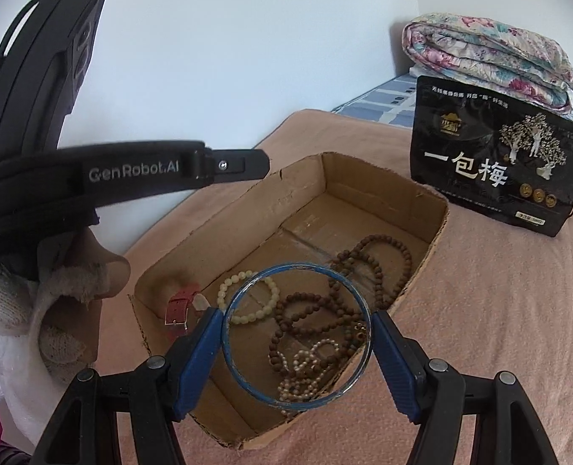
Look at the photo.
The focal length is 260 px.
Determine whether the point at (x=188, y=216) or the point at (x=328, y=63) is closer to the camera.
Options: the point at (x=188, y=216) | the point at (x=328, y=63)
-> the point at (x=188, y=216)
Tell me which of the point at (x=433, y=392) and the point at (x=502, y=265) is more distant from the lens.
Options: the point at (x=433, y=392) | the point at (x=502, y=265)
-> the point at (x=502, y=265)
Find the depth of the point at (x=129, y=331).
Options: 10 inches | 5 inches
-> 10 inches
What distance is the point at (x=251, y=453) from the camera at?
Options: 6 inches | 3 inches
-> 6 inches
Camera-to-point at (x=140, y=84) range?
Options: 36 inches | 11 inches | 20 inches
-> 11 inches
Can you estimate how far the point at (x=251, y=453) is from the point at (x=328, y=63)?
Options: 29 inches | 14 inches | 7 inches
-> 29 inches
What's the distance between the point at (x=188, y=216) and the point at (x=433, y=392)?
Options: 26 inches | 14 inches
-> 14 inches
